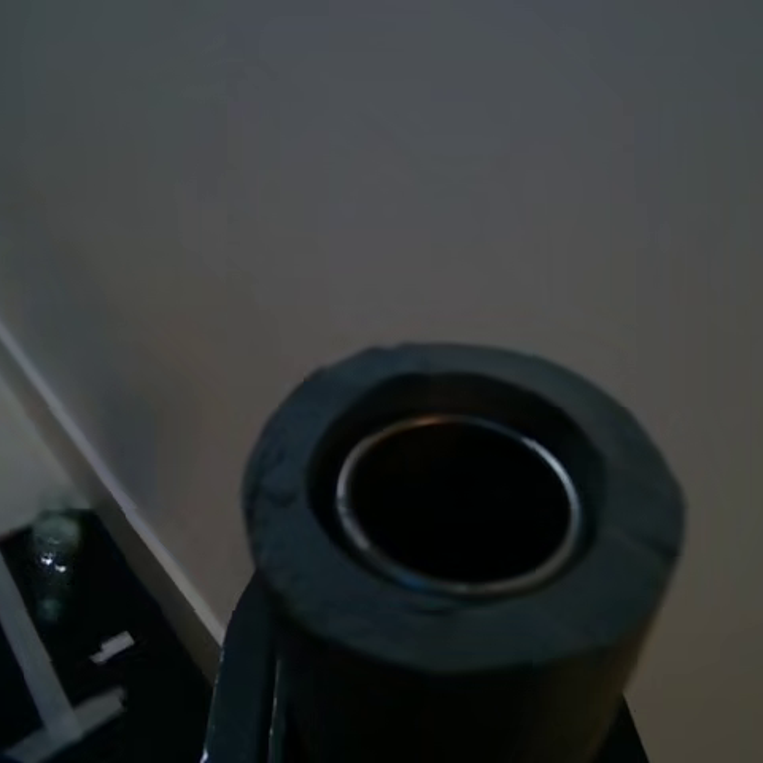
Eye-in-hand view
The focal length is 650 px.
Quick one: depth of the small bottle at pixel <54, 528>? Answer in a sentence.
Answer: Relative to the camera, the small bottle at pixel <54, 528> sits at a depth of 86.9 centimetres.
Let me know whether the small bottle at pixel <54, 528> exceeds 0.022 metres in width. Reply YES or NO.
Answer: YES
